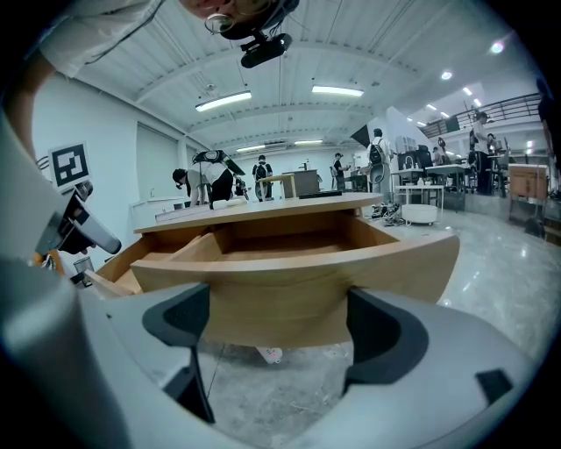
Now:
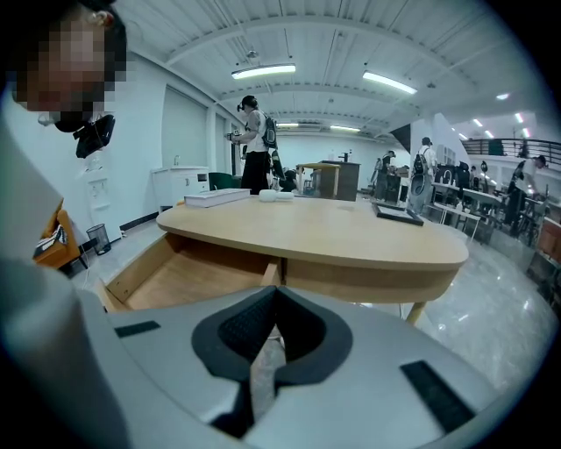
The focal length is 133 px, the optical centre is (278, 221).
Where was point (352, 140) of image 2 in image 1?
[318, 152]
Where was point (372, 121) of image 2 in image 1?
[332, 130]
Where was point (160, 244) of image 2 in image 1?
[137, 245]
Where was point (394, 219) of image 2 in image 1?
[316, 197]
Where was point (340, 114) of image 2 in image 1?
[301, 129]
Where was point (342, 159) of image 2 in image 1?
[302, 168]
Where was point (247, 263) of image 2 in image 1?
hidden
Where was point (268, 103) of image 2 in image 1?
[233, 129]
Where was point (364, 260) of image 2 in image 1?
[247, 214]
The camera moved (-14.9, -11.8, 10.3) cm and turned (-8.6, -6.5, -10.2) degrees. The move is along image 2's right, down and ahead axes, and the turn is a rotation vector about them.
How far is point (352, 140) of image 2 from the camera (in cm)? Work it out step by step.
Same point in image 1: (318, 152)
Lens distortion: too large to triangulate
Depth by eye ≈ 461.1 cm
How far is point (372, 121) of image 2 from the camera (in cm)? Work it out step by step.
Same point in image 1: (332, 130)
Lens distortion: too large to triangulate
Depth by eye ≈ 346.8 cm
